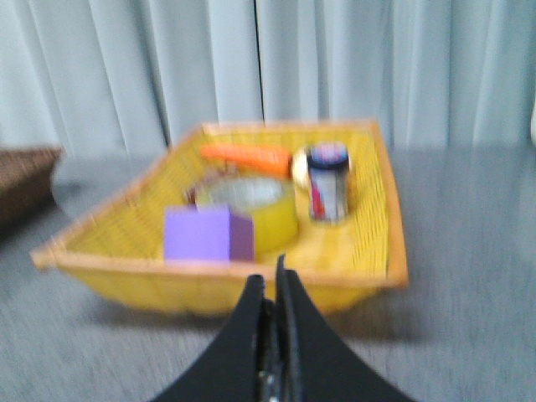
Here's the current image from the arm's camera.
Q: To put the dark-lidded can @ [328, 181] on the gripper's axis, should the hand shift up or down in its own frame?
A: down
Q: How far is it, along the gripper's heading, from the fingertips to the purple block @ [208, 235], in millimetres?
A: roughly 195 millimetres
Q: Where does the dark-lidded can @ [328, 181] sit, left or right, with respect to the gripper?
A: right
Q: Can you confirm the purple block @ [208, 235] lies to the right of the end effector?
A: no
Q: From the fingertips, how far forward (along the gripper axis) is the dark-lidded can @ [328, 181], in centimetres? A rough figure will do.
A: roughly 34 centimetres
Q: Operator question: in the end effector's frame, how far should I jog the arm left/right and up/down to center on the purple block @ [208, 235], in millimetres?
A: 50 millimetres to the left, then 77 millimetres down
